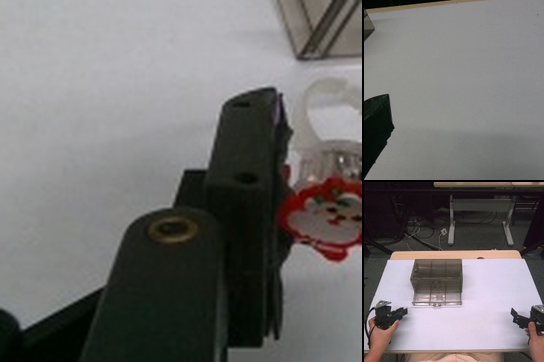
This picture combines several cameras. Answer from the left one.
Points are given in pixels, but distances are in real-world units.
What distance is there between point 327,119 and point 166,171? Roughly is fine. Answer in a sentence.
It comes to 2 inches.
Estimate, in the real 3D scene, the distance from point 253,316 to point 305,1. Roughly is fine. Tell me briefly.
4 inches or so.
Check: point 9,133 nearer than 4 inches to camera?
No
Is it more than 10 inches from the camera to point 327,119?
No
